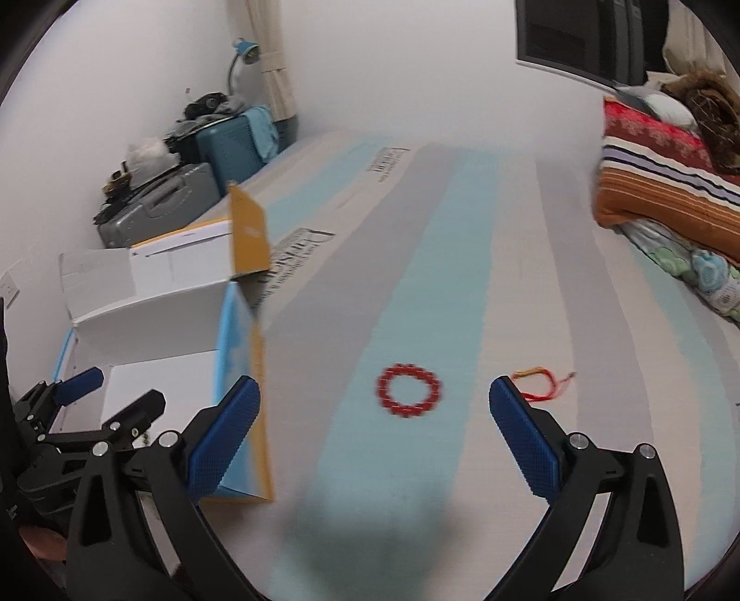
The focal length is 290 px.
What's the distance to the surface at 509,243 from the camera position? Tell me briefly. 22.0 inches from the camera.
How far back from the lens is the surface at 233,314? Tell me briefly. Looks like 11.1 inches.
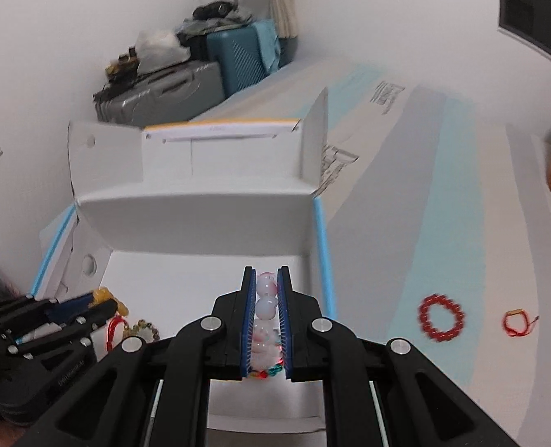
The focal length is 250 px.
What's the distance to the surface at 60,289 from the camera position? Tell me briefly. 9.4 inches from the camera.
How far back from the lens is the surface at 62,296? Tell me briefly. Looks like 9.5 inches.
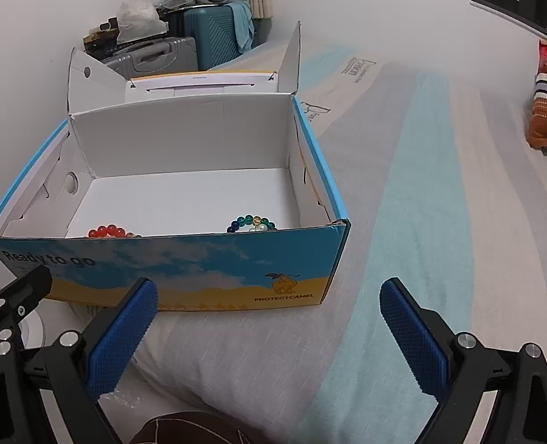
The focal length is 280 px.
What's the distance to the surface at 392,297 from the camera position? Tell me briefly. 3.9 inches from the camera.
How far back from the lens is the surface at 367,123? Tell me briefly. Looks like 22.7 inches.
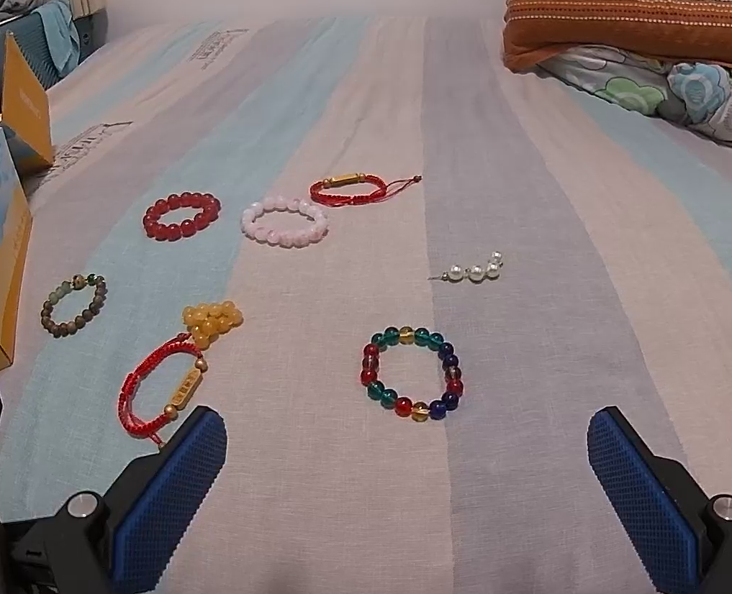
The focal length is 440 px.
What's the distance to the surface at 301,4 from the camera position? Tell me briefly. 42.5 inches from the camera.
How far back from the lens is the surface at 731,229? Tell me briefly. Looks like 14.8 inches.
